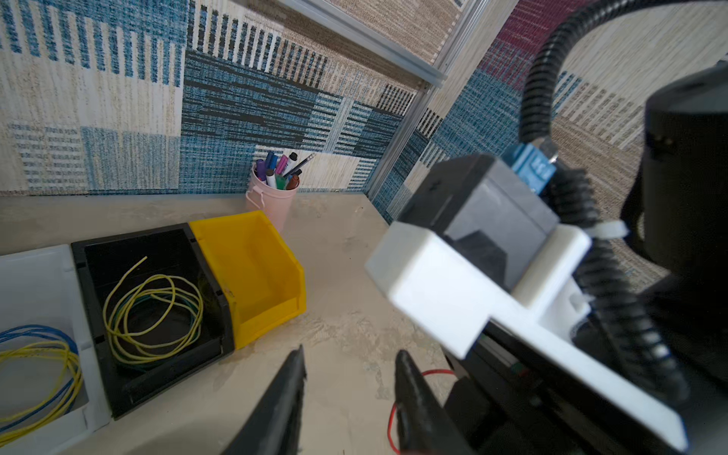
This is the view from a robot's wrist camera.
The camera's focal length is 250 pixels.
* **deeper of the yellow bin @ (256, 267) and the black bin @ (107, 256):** the yellow bin
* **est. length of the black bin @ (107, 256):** 18.1 centimetres
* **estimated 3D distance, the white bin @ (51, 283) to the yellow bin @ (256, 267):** 24.6 centimetres
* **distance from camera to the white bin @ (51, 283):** 28.9 centimetres
